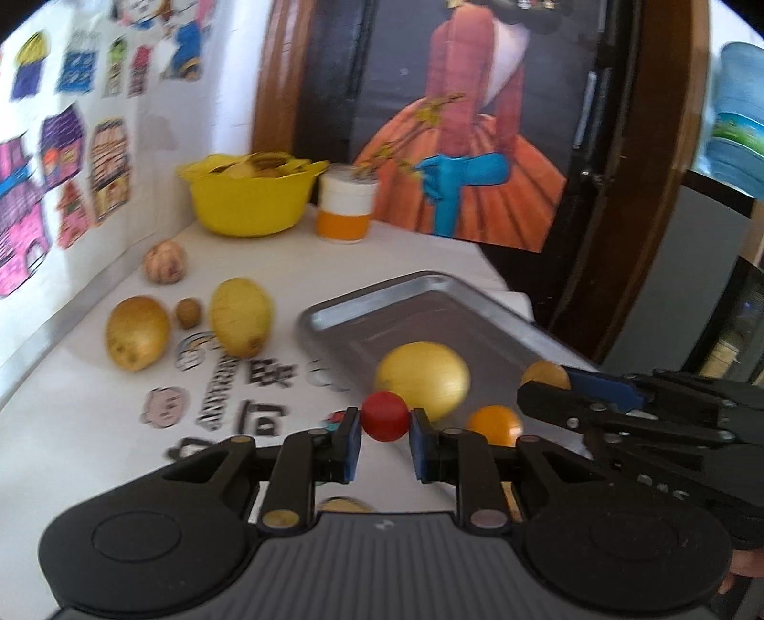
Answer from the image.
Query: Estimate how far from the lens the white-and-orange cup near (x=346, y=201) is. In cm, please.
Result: 45.5 cm
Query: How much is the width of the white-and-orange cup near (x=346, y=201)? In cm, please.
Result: 7.7 cm
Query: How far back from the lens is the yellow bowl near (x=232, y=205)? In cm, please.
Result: 39.6 cm
